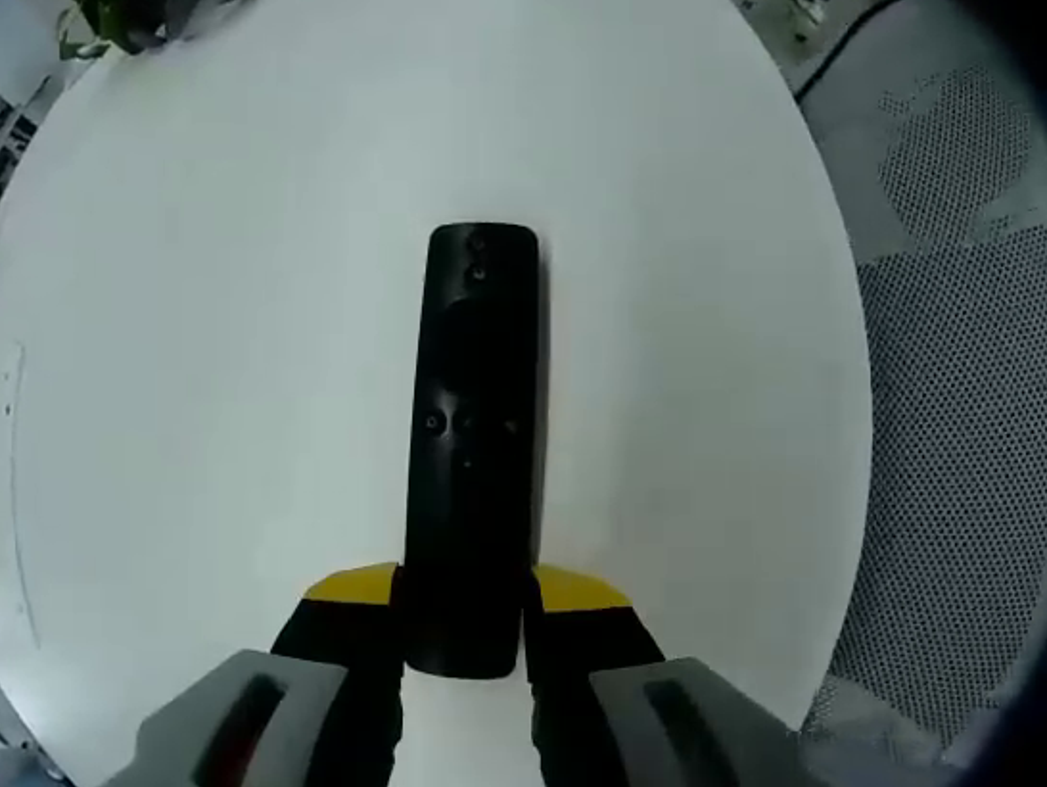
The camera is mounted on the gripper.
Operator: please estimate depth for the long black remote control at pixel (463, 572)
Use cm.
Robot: Approximately 10.6 centimetres.
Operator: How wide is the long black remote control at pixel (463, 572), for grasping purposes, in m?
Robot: My estimate is 0.035 metres.
